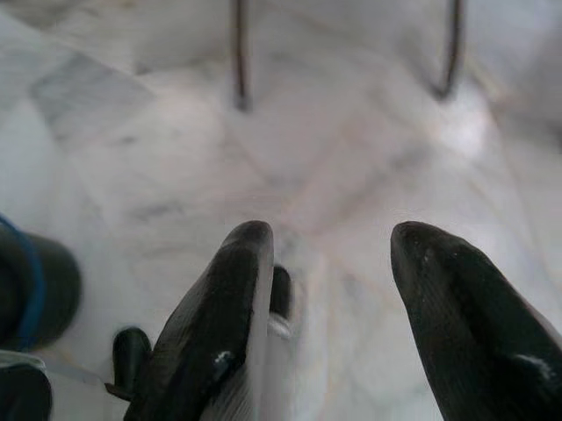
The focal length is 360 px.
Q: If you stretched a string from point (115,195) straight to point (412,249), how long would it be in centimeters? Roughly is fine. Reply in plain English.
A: About 77 cm, straight-line.
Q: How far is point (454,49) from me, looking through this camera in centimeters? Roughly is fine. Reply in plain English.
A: About 67 cm.
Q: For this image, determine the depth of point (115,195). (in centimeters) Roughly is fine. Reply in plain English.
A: That's 75 cm.
